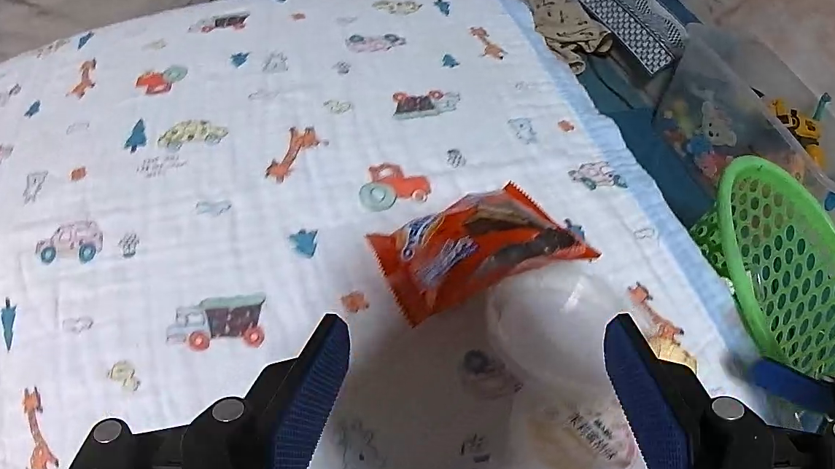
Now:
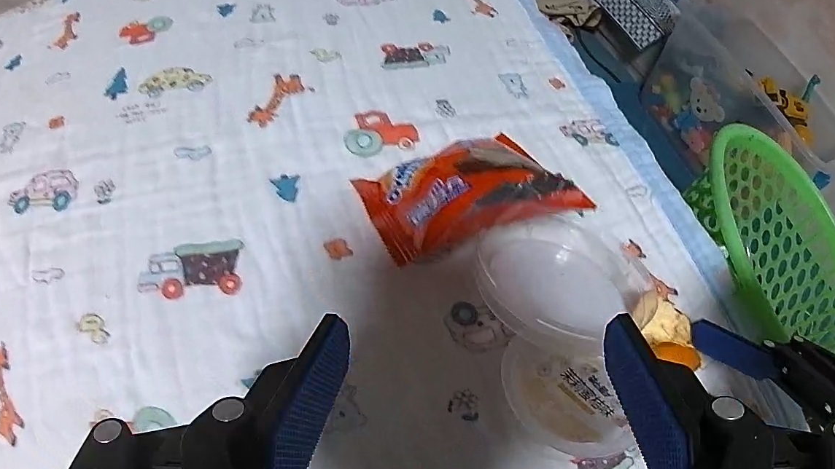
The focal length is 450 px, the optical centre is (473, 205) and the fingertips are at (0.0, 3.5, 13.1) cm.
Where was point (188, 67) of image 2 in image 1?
[205, 119]
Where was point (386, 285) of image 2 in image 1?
[400, 335]
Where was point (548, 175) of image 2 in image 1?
[556, 228]
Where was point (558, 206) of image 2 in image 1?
[566, 258]
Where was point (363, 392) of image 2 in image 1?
[380, 436]
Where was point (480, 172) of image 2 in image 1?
[489, 231]
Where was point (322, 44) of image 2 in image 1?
[335, 94]
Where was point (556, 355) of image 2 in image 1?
[563, 399]
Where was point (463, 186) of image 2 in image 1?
[472, 246]
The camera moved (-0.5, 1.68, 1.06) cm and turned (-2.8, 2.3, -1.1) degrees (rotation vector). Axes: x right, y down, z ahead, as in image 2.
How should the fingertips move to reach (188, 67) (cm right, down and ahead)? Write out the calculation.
Match in image 1: (205, 119)
Lens distortion: too large to triangulate
Depth by eye ≈ 24.9 cm
Right of the camera ≈ -19.3 cm
Down from the camera ≈ -9.4 cm
Offset = (right, down, depth) − fingertips = (-19.3, -9.4, 24.9) − (0.0, 3.5, 13.1) = (-19.3, -12.9, 11.8) cm
Between the fingers? no
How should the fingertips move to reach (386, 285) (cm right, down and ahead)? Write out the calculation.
Match in image 1: (400, 335)
Lens distortion: too large to triangulate
Depth by eye ≈ 21.2 cm
Right of the camera = (x − centre x) × depth ÷ focal length = (386 − 473) × 21.2 ÷ 450 = -4.1 cm
Down from the camera = (y − centre y) × depth ÷ focal length = (285 − 205) × 21.2 ÷ 450 = 3.8 cm
Offset = (right, down, depth) − fingertips = (-4.1, 3.8, 21.2) − (0.0, 3.5, 13.1) = (-4.1, 0.3, 8.1) cm
Between the fingers? no
